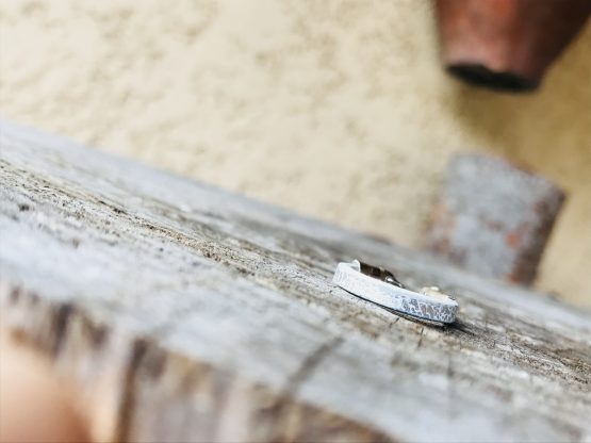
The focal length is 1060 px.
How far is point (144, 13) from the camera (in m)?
0.31
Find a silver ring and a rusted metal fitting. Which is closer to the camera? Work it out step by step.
Silver ring: pixel (394, 293), depth: about 14.9 cm
Rusted metal fitting: pixel (494, 217), depth: about 32.4 cm
Depths: 14.9 < 32.4
Answer: silver ring
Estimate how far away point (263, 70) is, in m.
0.33
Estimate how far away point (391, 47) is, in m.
0.34
